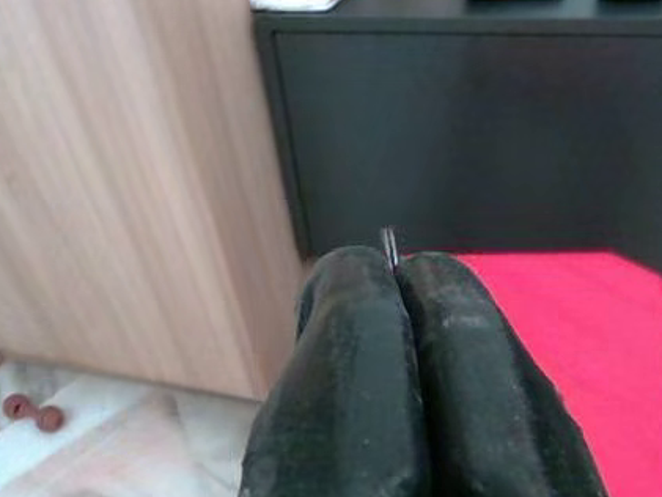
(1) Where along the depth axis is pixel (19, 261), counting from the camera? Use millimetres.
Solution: 862 millimetres
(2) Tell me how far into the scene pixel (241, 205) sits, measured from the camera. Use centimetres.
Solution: 74.7 centimetres
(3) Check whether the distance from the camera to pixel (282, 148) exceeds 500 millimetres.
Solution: Yes
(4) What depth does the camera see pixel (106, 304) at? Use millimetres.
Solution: 859 millimetres
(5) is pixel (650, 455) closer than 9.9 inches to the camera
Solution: No
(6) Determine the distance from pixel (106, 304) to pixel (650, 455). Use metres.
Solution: 0.702 metres
